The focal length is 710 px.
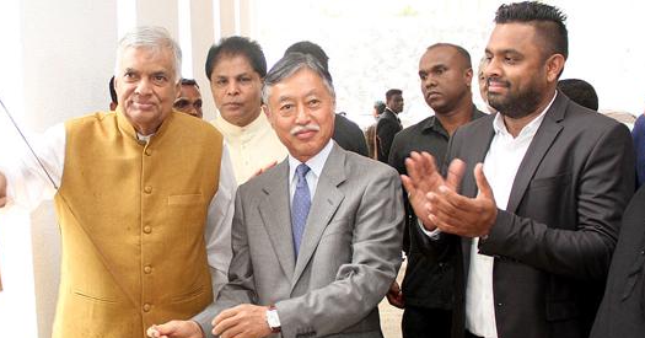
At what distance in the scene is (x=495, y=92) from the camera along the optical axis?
219 centimetres

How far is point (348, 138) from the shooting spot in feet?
10.9

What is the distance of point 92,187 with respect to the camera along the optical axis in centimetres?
206

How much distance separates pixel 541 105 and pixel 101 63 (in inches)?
75.5

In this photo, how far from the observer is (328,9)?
60.6 ft

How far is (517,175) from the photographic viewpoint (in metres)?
2.13

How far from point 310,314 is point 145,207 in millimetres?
609

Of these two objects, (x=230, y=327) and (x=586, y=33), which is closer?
(x=230, y=327)

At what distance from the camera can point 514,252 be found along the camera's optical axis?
6.33 ft

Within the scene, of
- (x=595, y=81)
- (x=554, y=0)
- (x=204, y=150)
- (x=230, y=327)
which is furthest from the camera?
(x=554, y=0)

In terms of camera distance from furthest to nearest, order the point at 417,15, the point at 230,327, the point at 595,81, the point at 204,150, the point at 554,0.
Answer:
the point at 417,15
the point at 554,0
the point at 595,81
the point at 204,150
the point at 230,327

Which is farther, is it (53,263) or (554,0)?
(554,0)

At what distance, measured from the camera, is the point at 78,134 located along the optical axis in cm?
207

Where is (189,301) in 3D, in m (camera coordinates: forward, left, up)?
(2.15, 0.41, -0.41)

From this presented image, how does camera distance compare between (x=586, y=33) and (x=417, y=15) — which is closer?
(x=586, y=33)

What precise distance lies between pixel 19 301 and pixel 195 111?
55.3 inches

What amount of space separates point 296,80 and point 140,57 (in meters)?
0.47

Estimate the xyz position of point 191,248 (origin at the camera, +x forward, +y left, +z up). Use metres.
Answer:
(2.16, 0.41, -0.25)

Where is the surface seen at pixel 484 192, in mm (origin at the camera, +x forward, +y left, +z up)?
(1920, -428, -63)

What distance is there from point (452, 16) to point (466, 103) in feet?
55.0

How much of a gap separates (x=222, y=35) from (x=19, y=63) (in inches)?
256

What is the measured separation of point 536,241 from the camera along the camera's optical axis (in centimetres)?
193

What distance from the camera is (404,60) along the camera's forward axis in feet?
53.5
